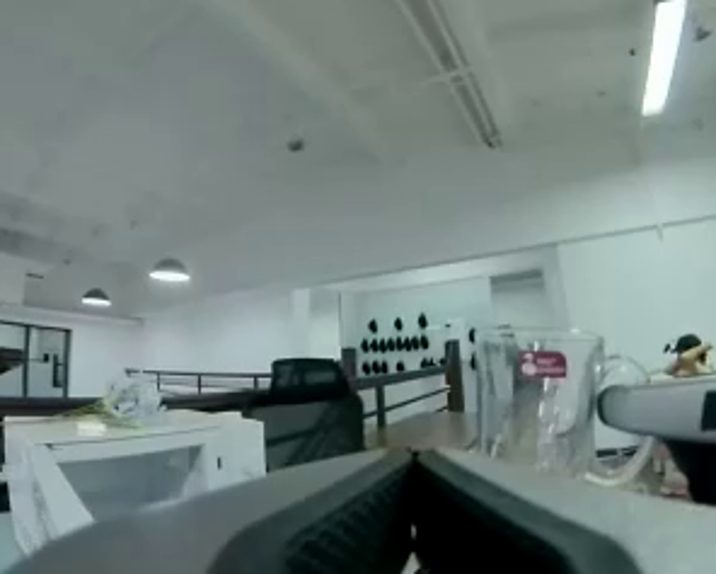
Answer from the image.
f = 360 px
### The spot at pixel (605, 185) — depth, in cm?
303.2 centimeters.

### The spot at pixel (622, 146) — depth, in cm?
295.5 centimeters.

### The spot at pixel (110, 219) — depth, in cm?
524.5 centimeters.

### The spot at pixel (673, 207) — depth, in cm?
268.6 centimeters.

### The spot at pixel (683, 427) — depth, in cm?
12.9 centimeters.

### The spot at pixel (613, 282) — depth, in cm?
303.6 centimeters.

